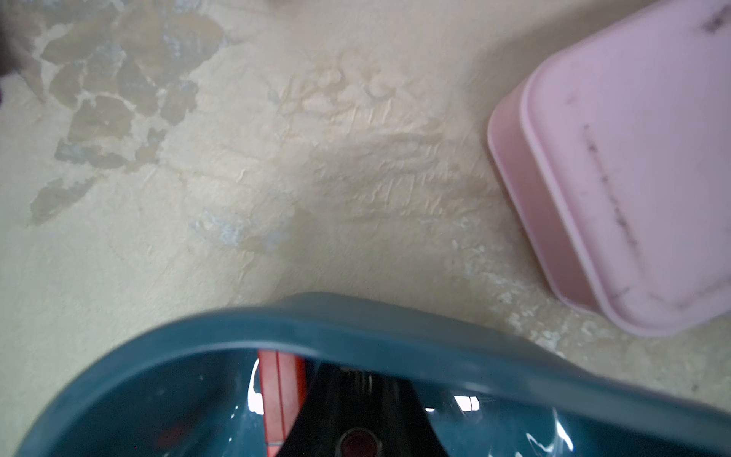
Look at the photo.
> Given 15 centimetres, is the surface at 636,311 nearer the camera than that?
yes
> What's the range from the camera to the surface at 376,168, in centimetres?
Somewhere near 11.0 centimetres.
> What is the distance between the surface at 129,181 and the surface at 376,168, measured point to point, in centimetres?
Roughly 11.1 centimetres.
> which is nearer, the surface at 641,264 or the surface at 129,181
I'd say the surface at 641,264.
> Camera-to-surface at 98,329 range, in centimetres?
Roughly 11.6 centimetres.
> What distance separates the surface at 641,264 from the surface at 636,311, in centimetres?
approx 1.4 centimetres
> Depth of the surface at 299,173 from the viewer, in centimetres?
I'd estimate 11.2 centimetres.
